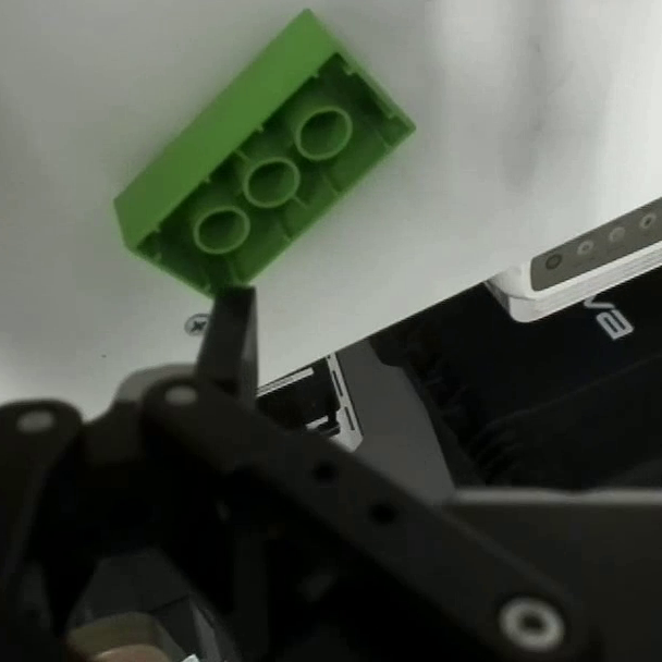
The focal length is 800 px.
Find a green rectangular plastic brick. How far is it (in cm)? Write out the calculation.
Location: (303, 124)
Edge pixels: (151, 262), (360, 68)
Apparent size = √((360 - 151)² + (262 - 68)²) = 285 px
Physical size ≈ 6.6 cm
Depth = focal length × physical size / apparent size = 800 × 6.6 / 285 = 18.5 cm
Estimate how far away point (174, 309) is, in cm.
22.5
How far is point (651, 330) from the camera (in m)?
1.021
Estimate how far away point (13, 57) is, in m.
0.166
